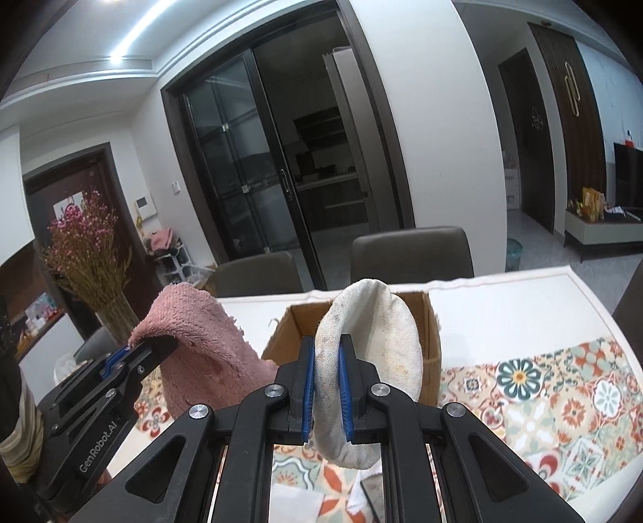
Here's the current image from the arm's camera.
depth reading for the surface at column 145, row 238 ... 176.4 cm
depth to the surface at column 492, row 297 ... 49.8 cm
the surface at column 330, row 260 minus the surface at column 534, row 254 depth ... 106.2 cm
